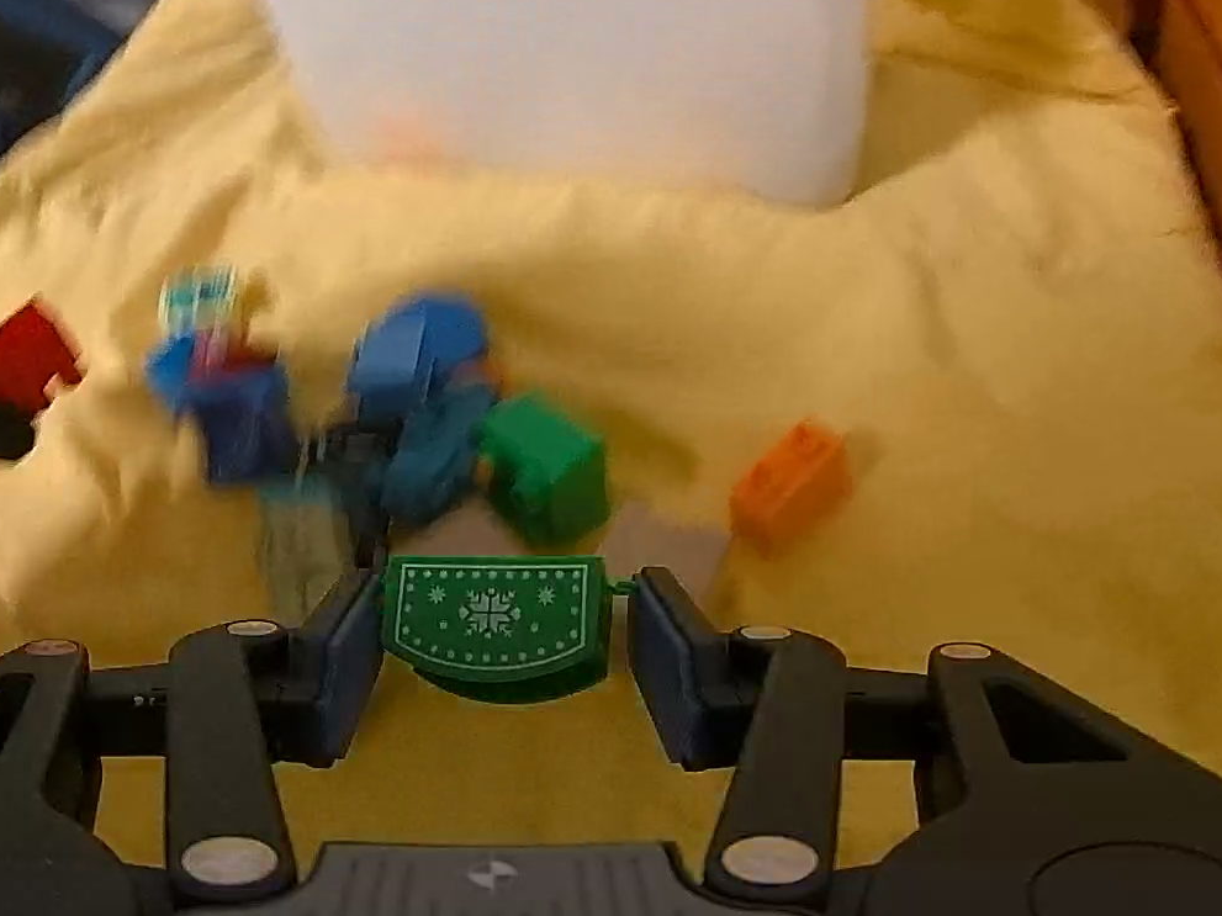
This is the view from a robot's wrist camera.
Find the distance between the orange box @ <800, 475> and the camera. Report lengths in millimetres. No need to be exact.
roughly 229 mm
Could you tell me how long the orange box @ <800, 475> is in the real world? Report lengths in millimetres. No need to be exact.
roughly 37 mm
